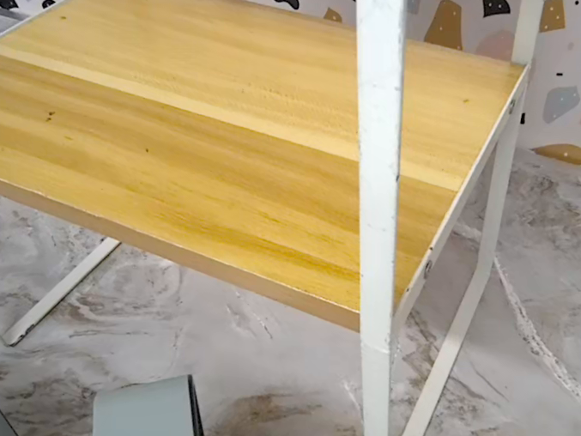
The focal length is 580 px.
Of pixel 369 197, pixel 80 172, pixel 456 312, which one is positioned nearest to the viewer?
pixel 369 197

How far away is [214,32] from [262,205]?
0.157m

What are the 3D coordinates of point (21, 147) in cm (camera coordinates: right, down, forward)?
(-12.3, -2.8, 30.2)

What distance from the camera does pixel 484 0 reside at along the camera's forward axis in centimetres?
52.4

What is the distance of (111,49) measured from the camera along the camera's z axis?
1.203 feet

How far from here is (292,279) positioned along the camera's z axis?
223 millimetres

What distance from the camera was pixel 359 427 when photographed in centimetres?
34.7

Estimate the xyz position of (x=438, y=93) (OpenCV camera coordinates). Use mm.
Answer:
(81, -61, 310)

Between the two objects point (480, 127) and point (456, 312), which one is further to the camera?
point (456, 312)

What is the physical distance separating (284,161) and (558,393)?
230 mm

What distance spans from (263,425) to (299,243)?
0.165 metres

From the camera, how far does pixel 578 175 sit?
50.8cm

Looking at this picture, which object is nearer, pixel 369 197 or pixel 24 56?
pixel 369 197

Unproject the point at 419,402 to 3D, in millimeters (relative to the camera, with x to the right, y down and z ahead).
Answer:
(83, 110, 349)

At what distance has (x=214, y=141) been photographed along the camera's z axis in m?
0.292

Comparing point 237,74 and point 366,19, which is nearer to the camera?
point 366,19

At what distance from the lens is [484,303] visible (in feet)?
1.344

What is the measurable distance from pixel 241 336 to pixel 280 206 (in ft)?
0.594

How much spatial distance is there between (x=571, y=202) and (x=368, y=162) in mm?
389

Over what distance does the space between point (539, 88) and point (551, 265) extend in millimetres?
185

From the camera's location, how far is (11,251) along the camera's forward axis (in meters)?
0.504

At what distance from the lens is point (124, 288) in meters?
0.459

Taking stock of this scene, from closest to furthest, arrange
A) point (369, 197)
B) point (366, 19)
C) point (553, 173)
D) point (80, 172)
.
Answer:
point (366, 19) → point (369, 197) → point (80, 172) → point (553, 173)
